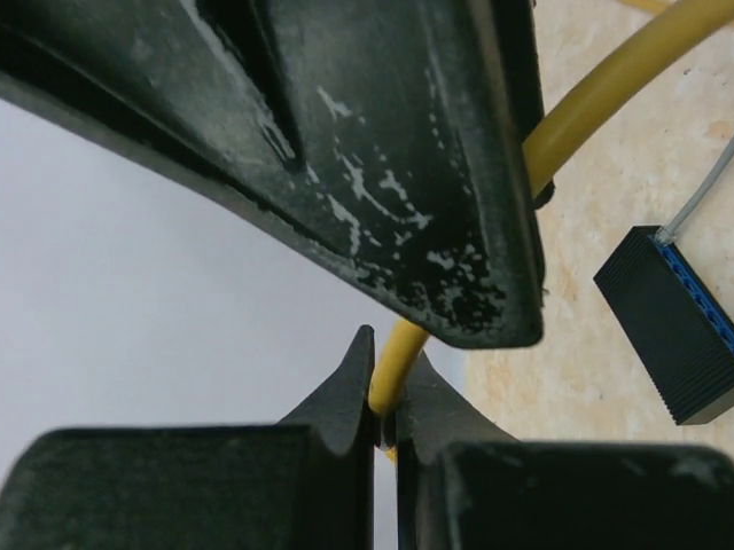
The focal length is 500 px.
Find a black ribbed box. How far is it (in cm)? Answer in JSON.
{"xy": [703, 363], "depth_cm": 33.1}
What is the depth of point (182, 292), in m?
0.679
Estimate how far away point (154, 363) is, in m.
0.667
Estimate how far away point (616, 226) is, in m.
0.445
